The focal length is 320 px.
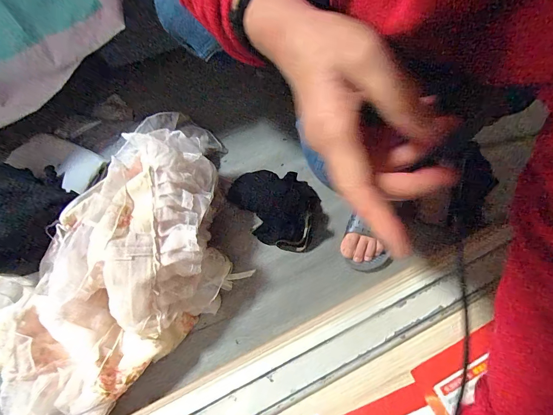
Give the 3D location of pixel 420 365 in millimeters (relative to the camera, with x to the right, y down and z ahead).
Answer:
(207, 226, 459)

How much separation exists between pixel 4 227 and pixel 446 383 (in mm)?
754

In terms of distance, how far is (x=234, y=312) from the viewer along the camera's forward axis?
0.60 meters

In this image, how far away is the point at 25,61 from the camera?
1.731 ft

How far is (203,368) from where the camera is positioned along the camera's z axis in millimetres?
560

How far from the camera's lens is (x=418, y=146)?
218 millimetres

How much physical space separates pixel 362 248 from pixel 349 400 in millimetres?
264

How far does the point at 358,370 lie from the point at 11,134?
79.2 centimetres

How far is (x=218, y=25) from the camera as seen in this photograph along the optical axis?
299 millimetres

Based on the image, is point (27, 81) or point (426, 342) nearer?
point (426, 342)

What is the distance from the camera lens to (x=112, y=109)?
72.6 cm

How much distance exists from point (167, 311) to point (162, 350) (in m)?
0.07

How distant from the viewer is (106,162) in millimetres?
580

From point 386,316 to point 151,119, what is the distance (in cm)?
54.2

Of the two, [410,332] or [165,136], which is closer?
[410,332]

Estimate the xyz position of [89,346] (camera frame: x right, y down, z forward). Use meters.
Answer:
(-0.277, 0.207, 0.477)

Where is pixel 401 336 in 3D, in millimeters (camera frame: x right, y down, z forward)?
(182, 188, 467)

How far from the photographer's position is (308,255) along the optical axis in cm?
64.3

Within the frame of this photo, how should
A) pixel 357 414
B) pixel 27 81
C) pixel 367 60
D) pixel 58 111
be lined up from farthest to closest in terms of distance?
pixel 58 111 > pixel 27 81 > pixel 357 414 > pixel 367 60

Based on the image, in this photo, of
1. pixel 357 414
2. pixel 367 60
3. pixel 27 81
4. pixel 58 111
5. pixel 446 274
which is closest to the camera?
pixel 367 60

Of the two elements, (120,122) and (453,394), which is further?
(120,122)

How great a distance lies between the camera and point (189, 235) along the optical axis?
489 mm

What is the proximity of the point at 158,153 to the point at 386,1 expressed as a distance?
40.7 centimetres
